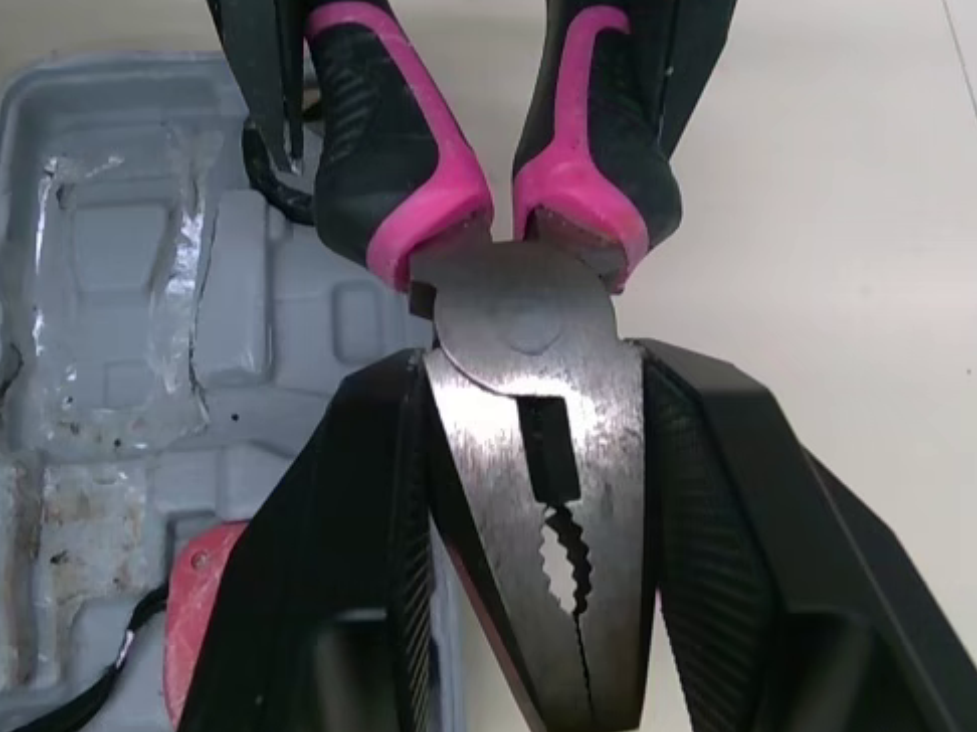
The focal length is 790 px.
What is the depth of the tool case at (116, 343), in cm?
21.7
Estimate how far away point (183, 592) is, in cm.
18.6
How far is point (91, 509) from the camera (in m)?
0.20
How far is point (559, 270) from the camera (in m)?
0.09
